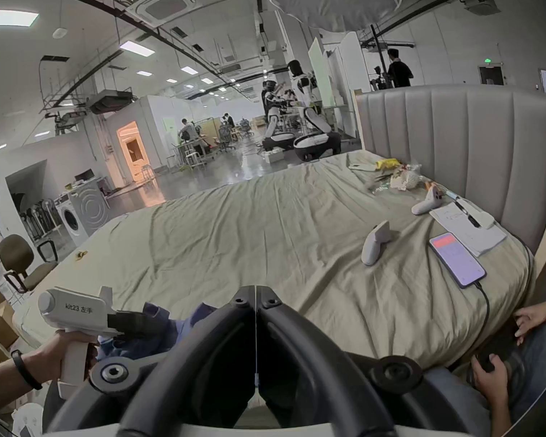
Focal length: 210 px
What distance separates the white controller at [374, 241] from the camera? Answer in a sentence.
Answer: Relative to the camera, the white controller at [374, 241] sits at a depth of 45 centimeters.
how far apart point [305, 65] and point [152, 248]
Answer in a sentence.
Answer: From point [305, 65] to point [152, 248] it is 631 centimeters.
How far is point [116, 176] from where the picture was taken? Answer in a sentence.
Answer: The depth at point [116, 176] is 633 centimeters.
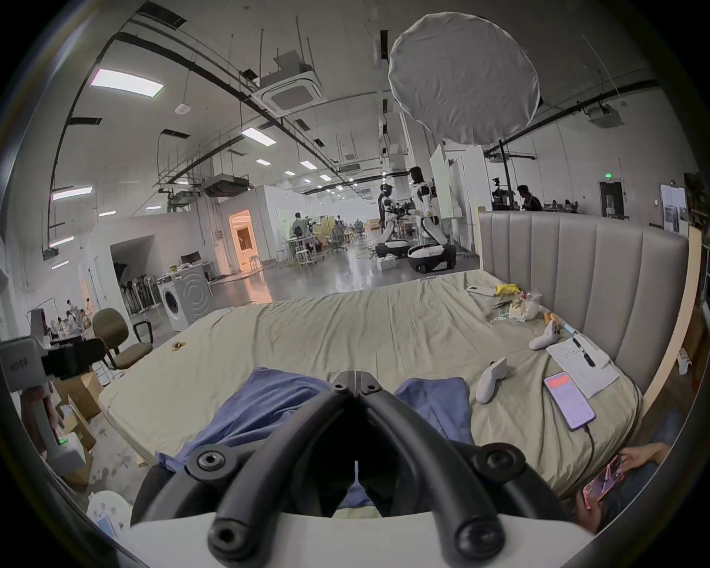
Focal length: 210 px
What distance separates point [306, 110] from the camera? Answer in a sentence.
Answer: Relative to the camera, point [306, 110] sits at a depth of 537 centimeters.
how far apart point [365, 211] and point [468, 404]
Answer in a sentence.
Answer: From point [365, 211] to point [468, 404] it is 765 centimeters.
How far is point [294, 196] from where the picture was taken? Answer in a sentence.
Answer: The depth at point [294, 196] is 754 centimeters.
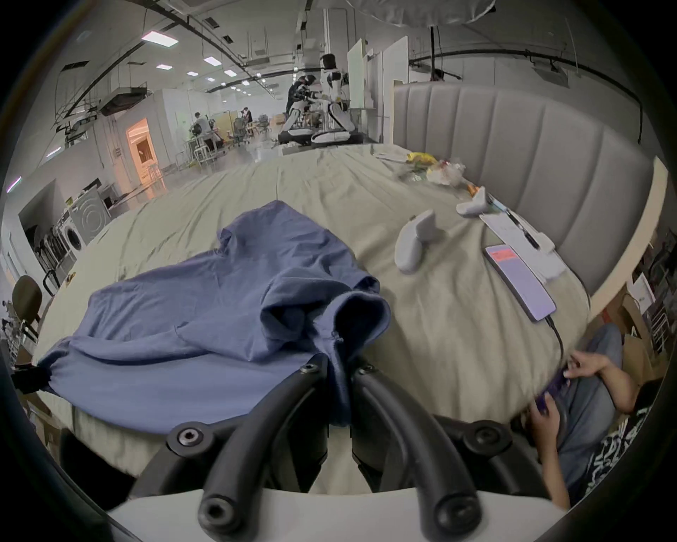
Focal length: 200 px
What distance separates the shirt at [204, 303] from the camera? Answer in a sentence.
Answer: Relative to the camera, the shirt at [204, 303] sits at a depth of 22 centimeters.
how far apart point [378, 116] and the shirt at [204, 303]
Answer in a sentence.
Answer: From point [378, 116] to the shirt at [204, 303] it is 388 centimeters.
How far is point [477, 234] from where the picture was taken? Answer in a sentence.
Answer: The depth at point [477, 234] is 33 centimeters.
